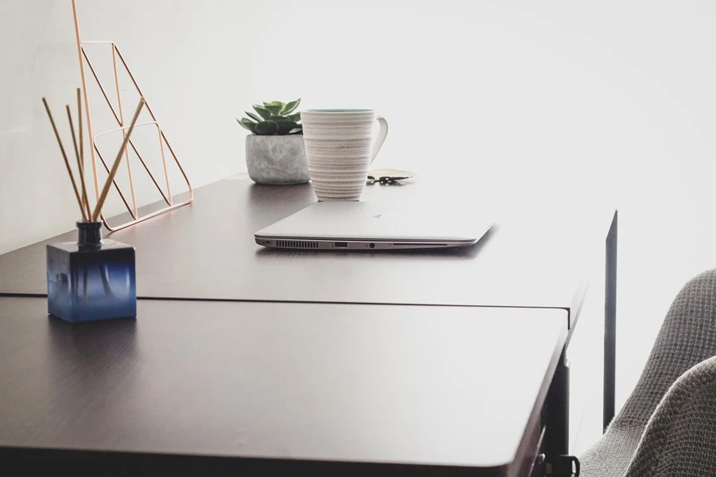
Measure the width of the gray plant pot seen at 276,159 from the image. Roughly is fine.
Answer:
approx. 0.1 meters
When you look at this picture and think about how far things are from the camera, which would you say is nearer, the white ceramic mug seen at 340,150 or the reed diffuser?
Answer:
the reed diffuser
What's the end-to-end length of the reed diffuser? Roughly is fine.
Answer:
approx. 0.2 meters
In this image, is the reed diffuser narrower than 0.04 meters?
Answer:
nope
